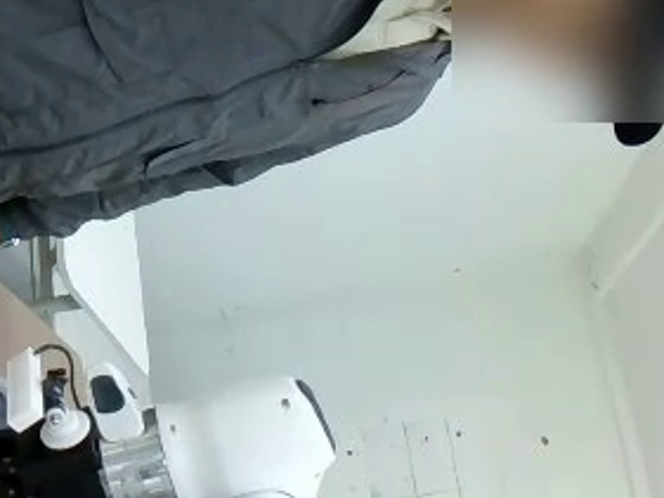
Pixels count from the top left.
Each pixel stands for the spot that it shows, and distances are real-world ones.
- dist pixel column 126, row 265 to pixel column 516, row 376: 2479 millimetres
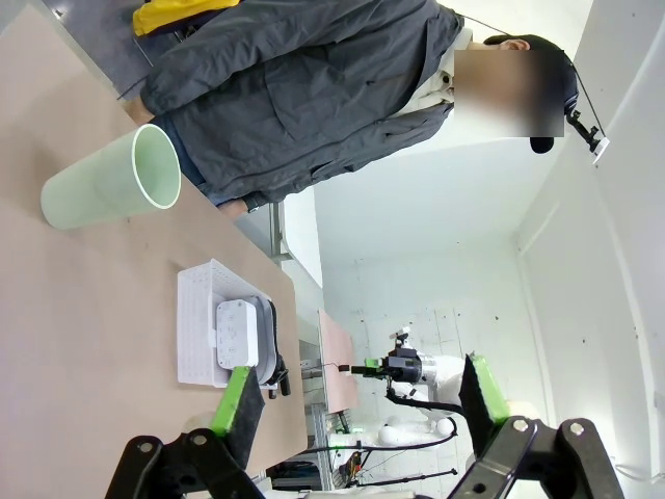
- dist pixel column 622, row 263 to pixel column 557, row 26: 1683 millimetres
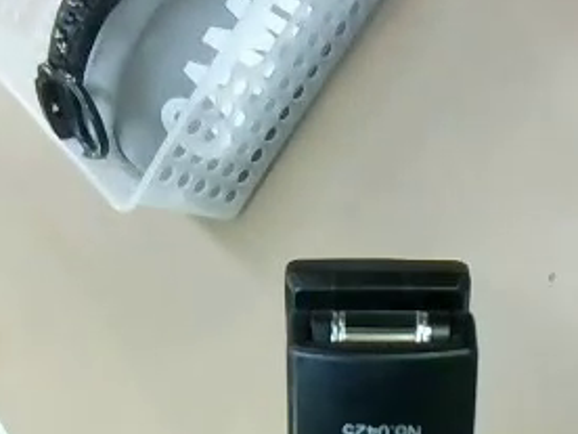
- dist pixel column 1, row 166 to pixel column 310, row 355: 472 millimetres
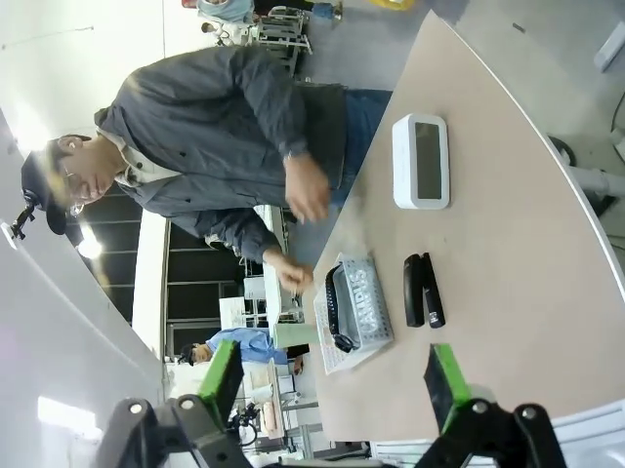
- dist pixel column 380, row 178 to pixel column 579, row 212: 539 millimetres
